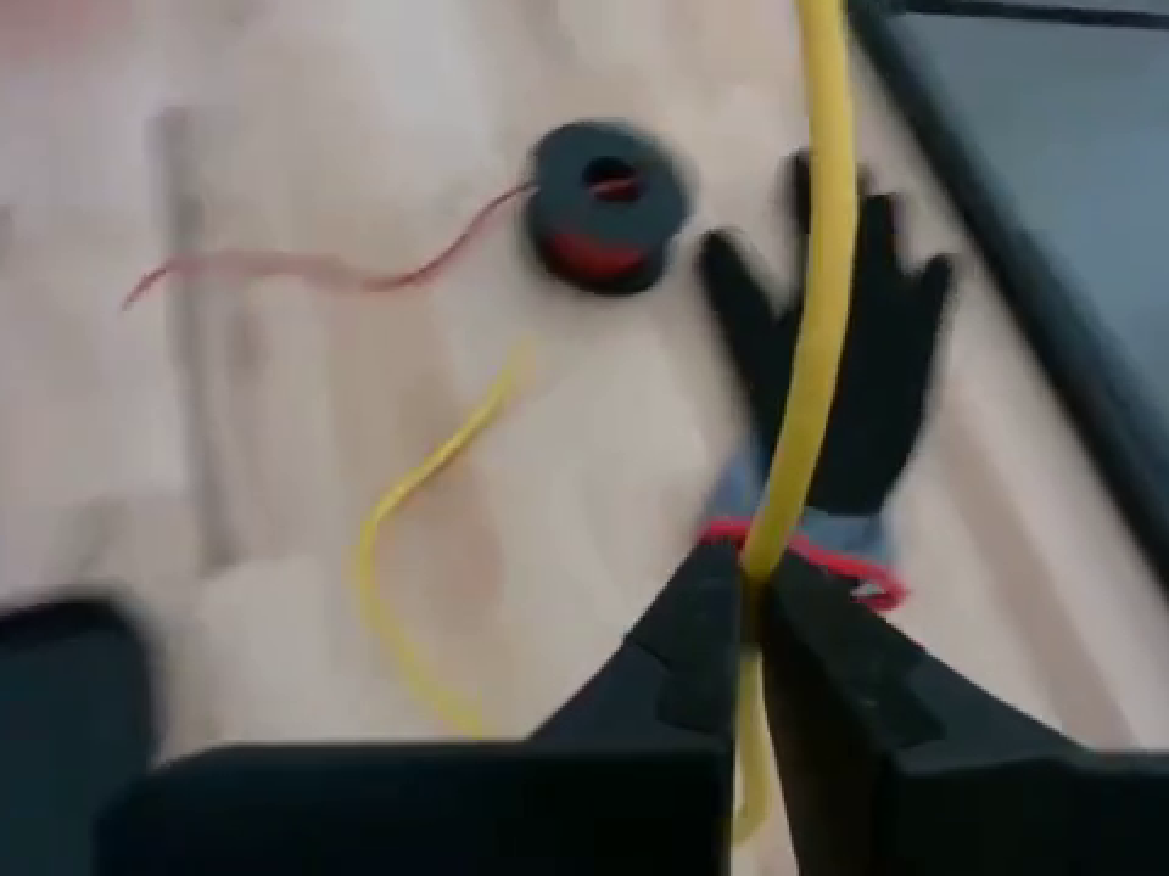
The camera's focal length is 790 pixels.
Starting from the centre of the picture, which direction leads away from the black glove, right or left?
Left

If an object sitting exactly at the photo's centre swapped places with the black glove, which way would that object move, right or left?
Right

